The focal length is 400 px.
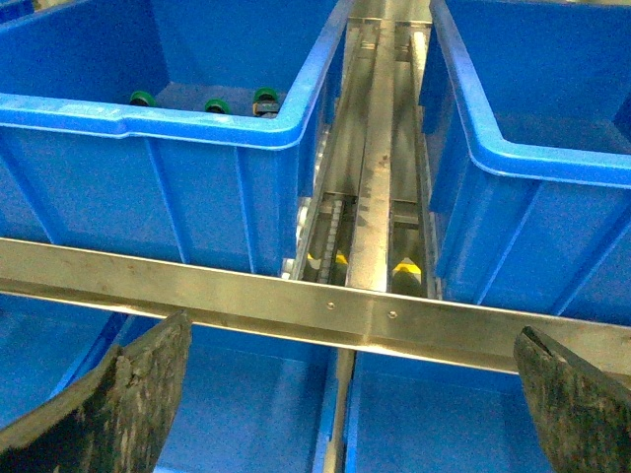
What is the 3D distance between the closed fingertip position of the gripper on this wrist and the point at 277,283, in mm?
233

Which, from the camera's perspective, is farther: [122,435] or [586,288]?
[586,288]

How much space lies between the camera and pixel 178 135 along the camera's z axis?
10.12 inches

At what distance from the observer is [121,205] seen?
1.080 feet

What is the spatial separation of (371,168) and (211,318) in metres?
0.259

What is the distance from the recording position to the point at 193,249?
0.359 meters

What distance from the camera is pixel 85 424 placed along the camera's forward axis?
6.4 centimetres

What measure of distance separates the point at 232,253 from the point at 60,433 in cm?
29.6

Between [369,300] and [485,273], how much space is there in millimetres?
96

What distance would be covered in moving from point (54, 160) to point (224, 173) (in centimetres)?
13.8

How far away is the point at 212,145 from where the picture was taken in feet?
0.889

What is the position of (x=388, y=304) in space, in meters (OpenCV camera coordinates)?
(0.061, 0.053, 0.330)

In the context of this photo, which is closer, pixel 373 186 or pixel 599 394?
pixel 599 394

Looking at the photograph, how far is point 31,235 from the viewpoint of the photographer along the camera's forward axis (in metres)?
0.386

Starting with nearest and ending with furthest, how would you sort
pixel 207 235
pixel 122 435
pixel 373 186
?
1. pixel 122 435
2. pixel 207 235
3. pixel 373 186

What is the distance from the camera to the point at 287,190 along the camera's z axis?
0.310 metres

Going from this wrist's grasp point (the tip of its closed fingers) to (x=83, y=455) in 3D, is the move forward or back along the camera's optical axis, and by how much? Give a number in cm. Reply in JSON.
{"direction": "back", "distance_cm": 4.1}

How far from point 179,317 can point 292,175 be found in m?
0.220

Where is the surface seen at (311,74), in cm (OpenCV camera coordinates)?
(-0.4, -14.0, 32.9)

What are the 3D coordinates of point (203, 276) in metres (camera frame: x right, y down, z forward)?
(-0.096, 0.030, 0.336)

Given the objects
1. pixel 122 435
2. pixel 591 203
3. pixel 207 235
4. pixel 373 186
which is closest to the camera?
pixel 122 435

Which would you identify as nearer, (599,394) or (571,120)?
(599,394)

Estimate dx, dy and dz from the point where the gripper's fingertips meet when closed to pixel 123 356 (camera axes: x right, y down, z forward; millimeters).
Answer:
(-48, 2, -22)

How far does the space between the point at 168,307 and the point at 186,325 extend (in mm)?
303

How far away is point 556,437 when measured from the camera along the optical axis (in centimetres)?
8.6

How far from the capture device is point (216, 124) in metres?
0.252

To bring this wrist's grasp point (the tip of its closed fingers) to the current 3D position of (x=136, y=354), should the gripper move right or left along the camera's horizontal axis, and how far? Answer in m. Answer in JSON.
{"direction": "left", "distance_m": 0.046}
